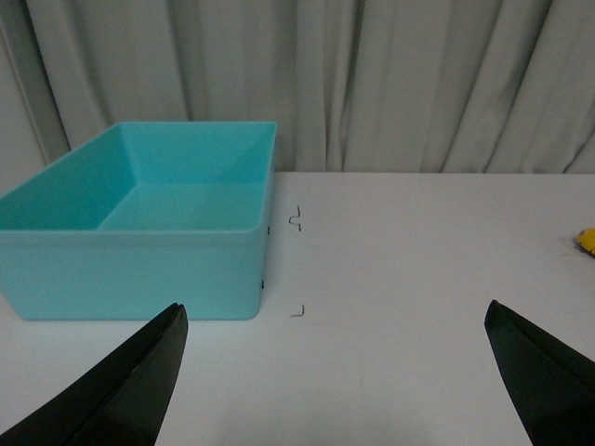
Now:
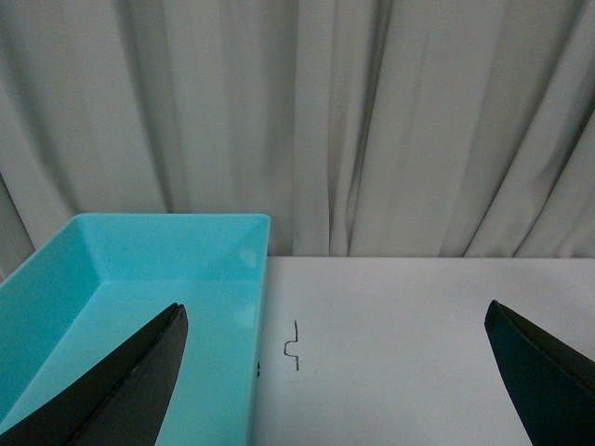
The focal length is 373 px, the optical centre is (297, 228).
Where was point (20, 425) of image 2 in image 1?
on the gripper
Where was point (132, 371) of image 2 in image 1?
on the gripper
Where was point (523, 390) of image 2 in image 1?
on the gripper
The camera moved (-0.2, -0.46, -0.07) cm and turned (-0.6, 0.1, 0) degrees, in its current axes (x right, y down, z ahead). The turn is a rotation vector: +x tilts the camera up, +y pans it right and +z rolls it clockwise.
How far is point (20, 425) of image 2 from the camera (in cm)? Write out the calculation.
Match in image 1: it moves with the camera, so can't triangulate
Estimated depth ~ 6.1 cm
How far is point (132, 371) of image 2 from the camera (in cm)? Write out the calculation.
Match in image 1: it moves with the camera, so can't triangulate
Estimated depth ~ 7.3 cm
